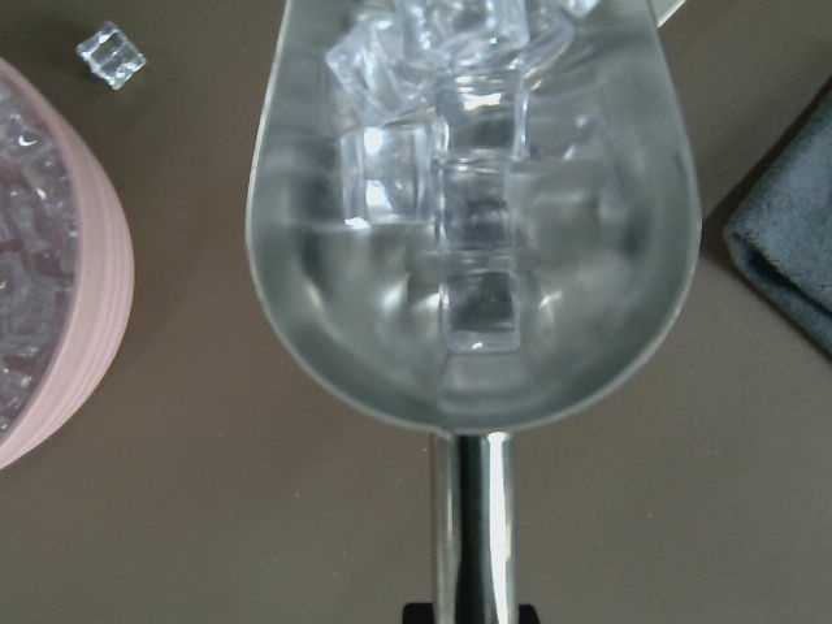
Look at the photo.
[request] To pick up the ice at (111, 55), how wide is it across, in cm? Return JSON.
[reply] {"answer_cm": 3.0}
